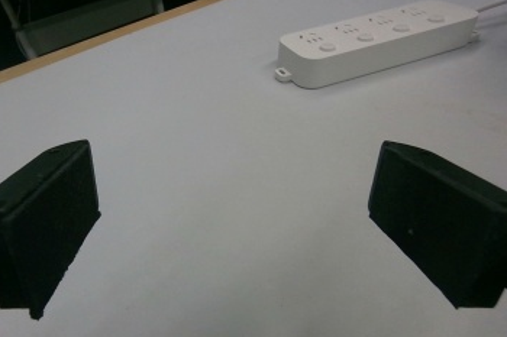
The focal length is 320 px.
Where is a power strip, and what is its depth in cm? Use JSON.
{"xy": [338, 51], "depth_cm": 29.4}
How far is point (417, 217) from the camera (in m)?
0.081
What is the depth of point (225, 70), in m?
0.363
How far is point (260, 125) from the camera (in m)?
0.279
